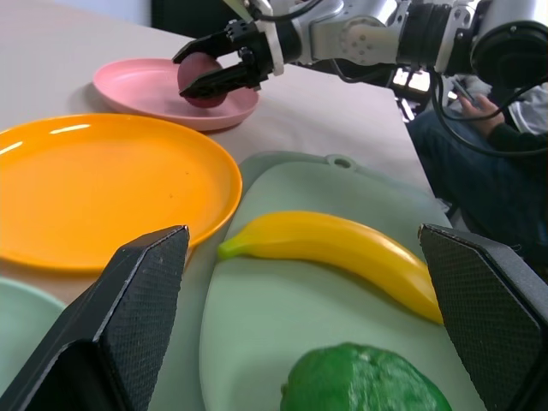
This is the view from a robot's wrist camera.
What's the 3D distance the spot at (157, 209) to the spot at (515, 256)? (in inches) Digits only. 9.3
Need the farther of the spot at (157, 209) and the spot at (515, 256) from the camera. spot at (157, 209)
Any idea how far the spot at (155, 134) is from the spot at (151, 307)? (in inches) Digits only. 11.5
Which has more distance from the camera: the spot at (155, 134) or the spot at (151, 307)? spot at (155, 134)
